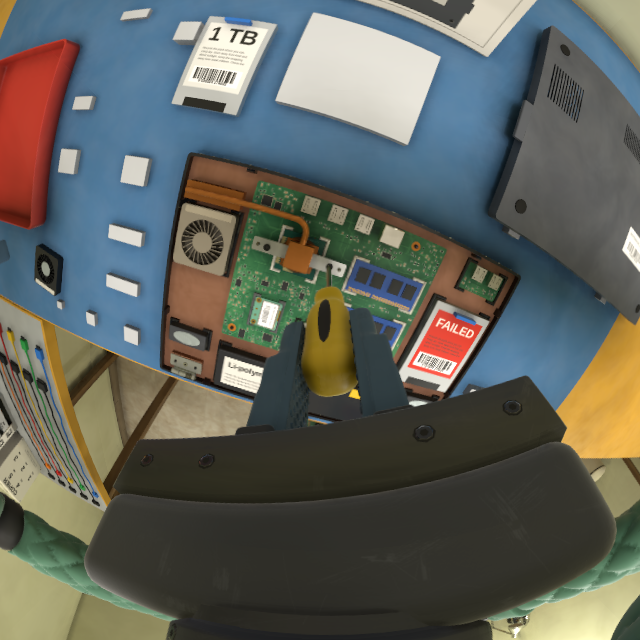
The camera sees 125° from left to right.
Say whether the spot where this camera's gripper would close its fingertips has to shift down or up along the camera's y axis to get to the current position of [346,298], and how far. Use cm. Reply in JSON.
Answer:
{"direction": "up", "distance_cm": 2.6}

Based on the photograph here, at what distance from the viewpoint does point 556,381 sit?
1.120 feet

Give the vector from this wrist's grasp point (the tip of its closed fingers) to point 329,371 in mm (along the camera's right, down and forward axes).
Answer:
(-2, 14, -40)

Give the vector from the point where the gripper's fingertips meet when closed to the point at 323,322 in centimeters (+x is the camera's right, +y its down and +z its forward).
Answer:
(-0.4, -0.5, -1.6)

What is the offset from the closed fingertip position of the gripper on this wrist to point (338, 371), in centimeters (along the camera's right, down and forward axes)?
(0.2, 1.4, -4.0)

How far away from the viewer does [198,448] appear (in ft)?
0.217

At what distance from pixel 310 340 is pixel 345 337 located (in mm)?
15

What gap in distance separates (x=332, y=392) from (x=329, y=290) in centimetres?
7.7

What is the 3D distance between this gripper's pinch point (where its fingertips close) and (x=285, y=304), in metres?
0.131

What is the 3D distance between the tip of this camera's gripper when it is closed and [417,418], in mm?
96

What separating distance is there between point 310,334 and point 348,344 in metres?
0.020

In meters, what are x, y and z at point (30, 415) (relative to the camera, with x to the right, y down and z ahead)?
(-0.700, 0.231, 0.435)

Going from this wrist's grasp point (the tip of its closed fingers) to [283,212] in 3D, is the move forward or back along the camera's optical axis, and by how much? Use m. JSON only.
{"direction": "forward", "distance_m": 0.075}

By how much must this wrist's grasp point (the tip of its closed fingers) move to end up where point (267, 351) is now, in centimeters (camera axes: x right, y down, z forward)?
(-6.1, 2.7, 15.6)

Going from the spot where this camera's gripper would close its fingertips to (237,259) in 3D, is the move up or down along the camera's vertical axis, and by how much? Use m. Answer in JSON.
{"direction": "up", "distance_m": 0.062}

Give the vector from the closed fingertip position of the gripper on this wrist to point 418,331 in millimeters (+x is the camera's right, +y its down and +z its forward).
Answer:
(96, 6, 137)

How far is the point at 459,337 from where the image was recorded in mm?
285

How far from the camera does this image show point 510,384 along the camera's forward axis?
58 millimetres

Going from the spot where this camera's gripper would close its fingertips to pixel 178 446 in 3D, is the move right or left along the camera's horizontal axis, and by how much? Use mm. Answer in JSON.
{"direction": "left", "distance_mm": 44}

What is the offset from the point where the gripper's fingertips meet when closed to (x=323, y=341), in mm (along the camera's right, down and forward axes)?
(-4, 3, -31)
